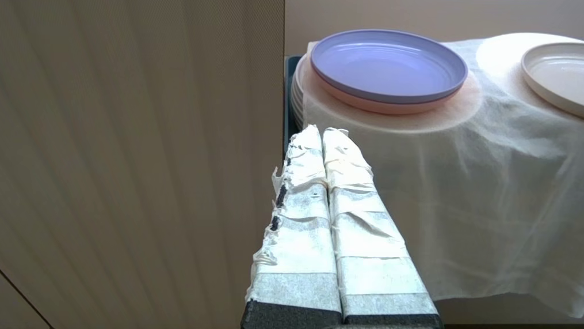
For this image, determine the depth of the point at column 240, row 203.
Approx. 43.6 cm
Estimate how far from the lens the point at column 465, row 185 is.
Approx. 43.7 cm
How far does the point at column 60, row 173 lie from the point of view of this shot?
Approx. 40.5 cm
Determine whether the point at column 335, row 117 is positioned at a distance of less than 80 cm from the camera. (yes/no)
Yes
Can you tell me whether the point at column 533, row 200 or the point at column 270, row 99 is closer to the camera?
The point at column 270, row 99
